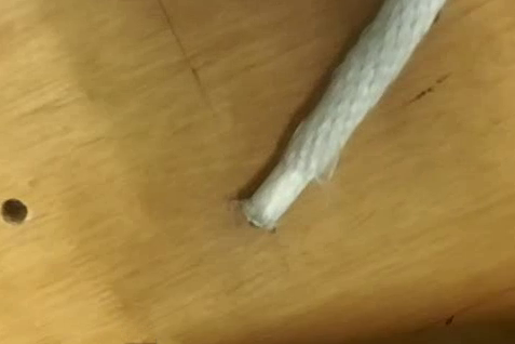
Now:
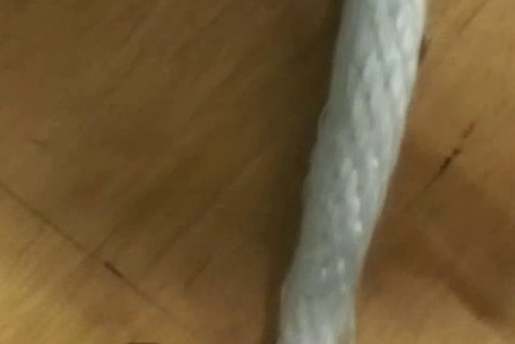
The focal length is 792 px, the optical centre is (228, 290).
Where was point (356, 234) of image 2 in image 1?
[357, 110]
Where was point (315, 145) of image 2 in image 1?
[354, 47]
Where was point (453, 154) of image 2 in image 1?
[428, 90]
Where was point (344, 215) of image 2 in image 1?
[356, 95]
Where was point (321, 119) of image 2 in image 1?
[363, 32]
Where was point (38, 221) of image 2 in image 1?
[164, 21]
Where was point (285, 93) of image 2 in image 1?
[349, 7]
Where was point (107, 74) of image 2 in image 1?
out of view
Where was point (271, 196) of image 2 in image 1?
[313, 69]
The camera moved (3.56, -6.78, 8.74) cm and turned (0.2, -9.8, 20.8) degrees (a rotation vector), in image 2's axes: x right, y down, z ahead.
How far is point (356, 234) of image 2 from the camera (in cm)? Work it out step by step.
Match in image 1: (357, 110)
Lens distortion: small
Without the rotation = (357, 110) rotated by (-0.2, 9.8, -20.8) degrees = (422, 46)
Parallax in y = 46 - 234 = -188 px
Pixels from centre = 46 - 290 = -244 px
Depth = (focal length × move down - pixels from centre × move ahead) / parallax = (792 × (-6.78) - (-244) × 8.74) / (-188) = (-5369.76 - (-2132.56)) / (-188) = -3237.2 / (-188) = 17.2 cm
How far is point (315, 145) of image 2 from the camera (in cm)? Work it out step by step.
Match in image 1: (354, 47)
Lens distortion: small
Without the rotation = (354, 47) rotated by (-0.2, 9.8, -20.8) degrees = (396, -13)
Parallax in y = -13 - 145 = -158 px
Pixels from centre = -13 - 290 = -303 px
Depth = (focal length × move down - pixels from centre × move ahead) / parallax = (792 × (-6.78) - (-303) × 8.74) / (-158) = (-5369.76 - (-2648.22)) / (-158) = -2721.54 / (-158) = 17.2 cm
